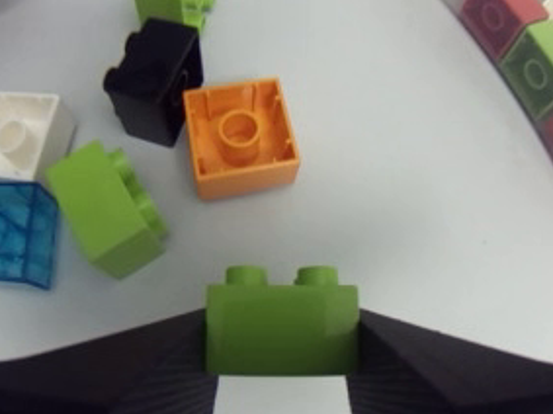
How big is the green brick at pixel (x=282, y=319) along its longest side? Report lengths in inches.
About 1.2 in
